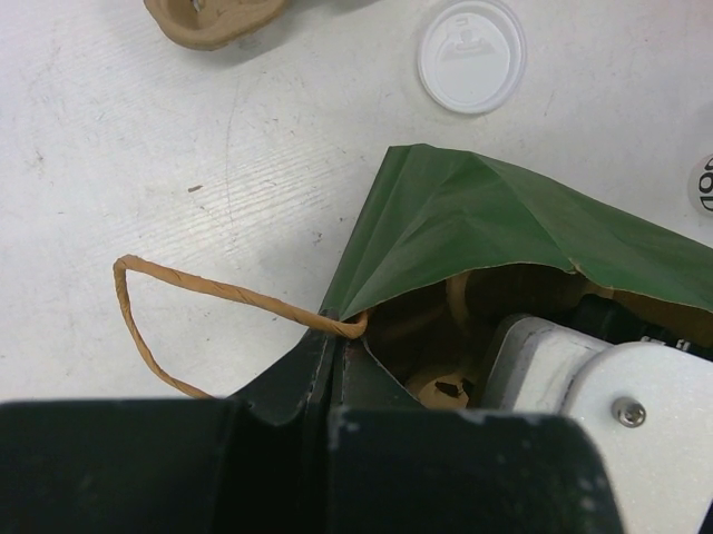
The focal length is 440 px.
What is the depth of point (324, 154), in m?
0.382
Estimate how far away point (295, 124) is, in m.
0.375
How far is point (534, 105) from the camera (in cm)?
39.8
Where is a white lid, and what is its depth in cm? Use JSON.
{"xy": [470, 57], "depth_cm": 37.6}
